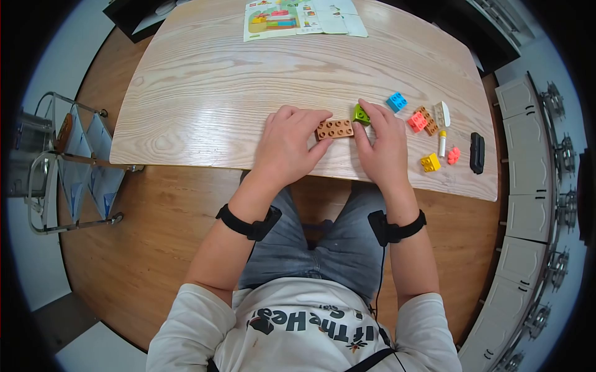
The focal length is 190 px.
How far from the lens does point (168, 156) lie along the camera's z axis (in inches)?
12.20

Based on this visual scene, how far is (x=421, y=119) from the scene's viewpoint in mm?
305

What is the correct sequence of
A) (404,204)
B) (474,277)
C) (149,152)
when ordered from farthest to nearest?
(474,277)
(149,152)
(404,204)

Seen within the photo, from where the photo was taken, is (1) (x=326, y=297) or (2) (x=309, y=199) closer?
(1) (x=326, y=297)

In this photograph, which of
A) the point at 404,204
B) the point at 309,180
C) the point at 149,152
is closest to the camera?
the point at 404,204

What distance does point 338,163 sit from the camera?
321 millimetres

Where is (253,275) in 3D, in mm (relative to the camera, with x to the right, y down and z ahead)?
(-116, 194, 435)

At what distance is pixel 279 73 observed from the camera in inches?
12.41

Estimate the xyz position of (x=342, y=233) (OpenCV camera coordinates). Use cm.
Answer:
(11.6, 10.0, 51.2)

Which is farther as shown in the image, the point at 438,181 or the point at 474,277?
the point at 474,277

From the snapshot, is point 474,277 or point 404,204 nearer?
point 404,204

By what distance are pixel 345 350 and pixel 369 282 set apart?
0.898 ft

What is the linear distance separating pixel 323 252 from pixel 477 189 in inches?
18.02

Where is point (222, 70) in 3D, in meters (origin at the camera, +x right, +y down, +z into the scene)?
(-0.162, -0.260, 0.307)

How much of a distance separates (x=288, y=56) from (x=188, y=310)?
1.563 ft

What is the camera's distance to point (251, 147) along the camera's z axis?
1.032ft

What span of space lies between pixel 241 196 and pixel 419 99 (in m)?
0.41

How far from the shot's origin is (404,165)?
0.893ft

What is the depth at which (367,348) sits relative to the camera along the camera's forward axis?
0.660ft

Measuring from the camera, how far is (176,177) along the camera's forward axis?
3.378 feet

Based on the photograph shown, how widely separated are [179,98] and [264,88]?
18.8 centimetres

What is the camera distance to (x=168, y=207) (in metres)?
1.01

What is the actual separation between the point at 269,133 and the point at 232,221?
143 mm
